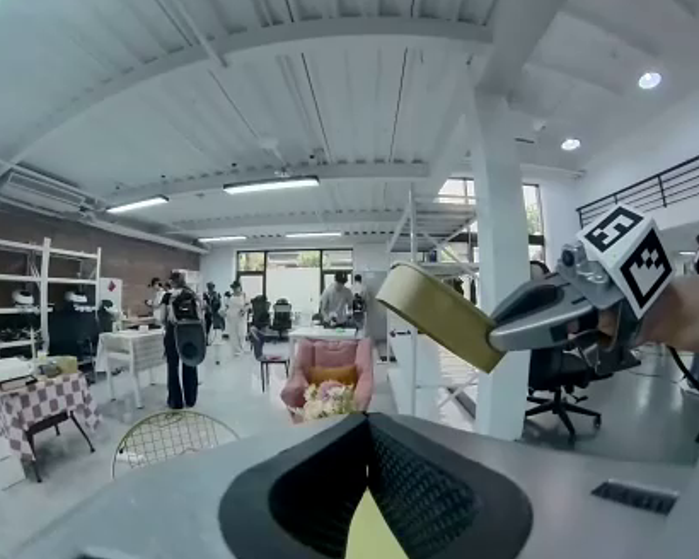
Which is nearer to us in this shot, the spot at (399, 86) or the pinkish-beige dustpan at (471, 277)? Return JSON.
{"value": null}
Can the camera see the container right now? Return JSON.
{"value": true}
